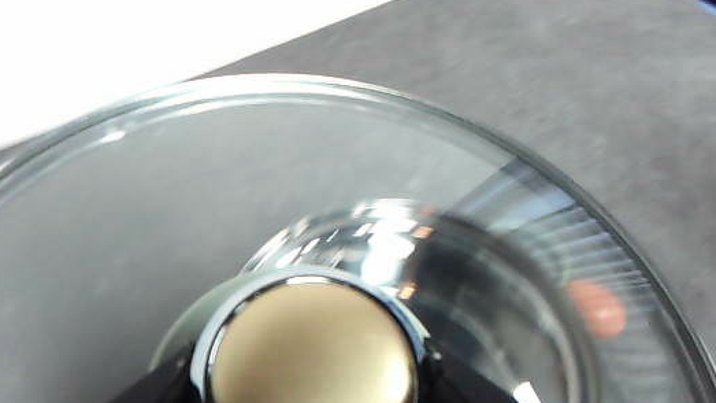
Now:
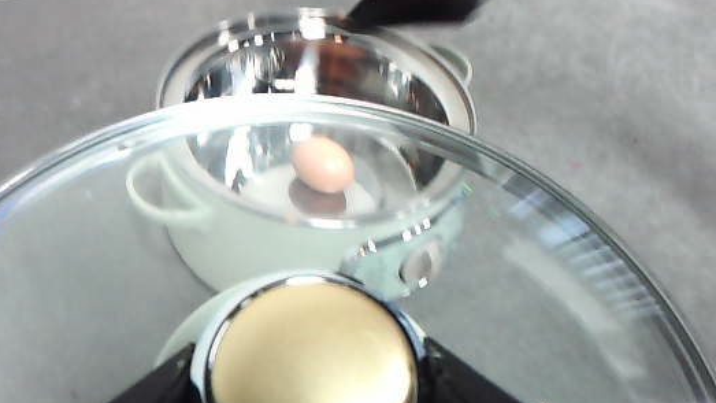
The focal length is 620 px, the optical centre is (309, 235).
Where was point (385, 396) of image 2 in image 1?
moved
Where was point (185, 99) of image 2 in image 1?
hidden
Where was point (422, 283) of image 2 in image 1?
out of view
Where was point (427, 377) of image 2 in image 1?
on the gripper
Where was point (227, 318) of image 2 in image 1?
moved
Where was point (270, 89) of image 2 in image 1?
hidden
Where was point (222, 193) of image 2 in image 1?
out of view
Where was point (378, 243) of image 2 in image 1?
out of view
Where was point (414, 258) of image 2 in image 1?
out of view
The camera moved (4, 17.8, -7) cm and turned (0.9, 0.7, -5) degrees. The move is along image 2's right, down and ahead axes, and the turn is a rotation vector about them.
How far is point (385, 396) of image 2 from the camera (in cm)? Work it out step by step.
Match in image 1: it moved, so can't triangulate
Depth: about 10.5 cm
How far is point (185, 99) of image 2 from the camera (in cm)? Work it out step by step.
Match in image 1: hidden, so can't triangulate
Depth: about 47.0 cm
